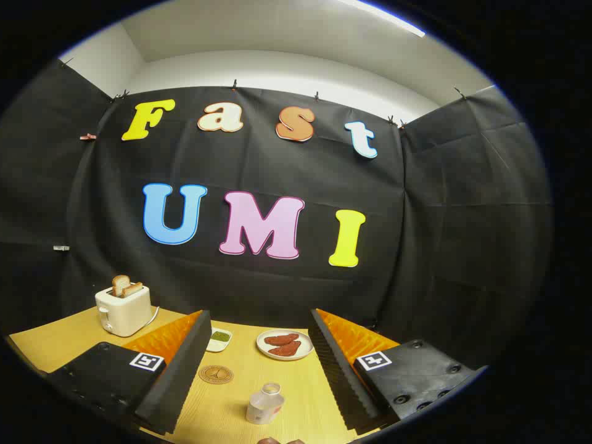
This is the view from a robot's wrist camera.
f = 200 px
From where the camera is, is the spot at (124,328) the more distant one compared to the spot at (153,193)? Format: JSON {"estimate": false}
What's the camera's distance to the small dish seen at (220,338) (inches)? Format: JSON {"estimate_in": 20}
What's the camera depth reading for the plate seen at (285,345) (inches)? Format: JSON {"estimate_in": 22}
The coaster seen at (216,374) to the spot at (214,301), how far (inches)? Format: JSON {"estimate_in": 19}
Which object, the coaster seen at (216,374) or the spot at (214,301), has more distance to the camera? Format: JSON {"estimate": "spot at (214,301)"}
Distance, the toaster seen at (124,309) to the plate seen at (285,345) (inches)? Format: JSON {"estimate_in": 21}
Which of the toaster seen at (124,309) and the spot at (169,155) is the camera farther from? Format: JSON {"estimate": "spot at (169,155)"}
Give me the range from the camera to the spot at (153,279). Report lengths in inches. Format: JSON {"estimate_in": 28}
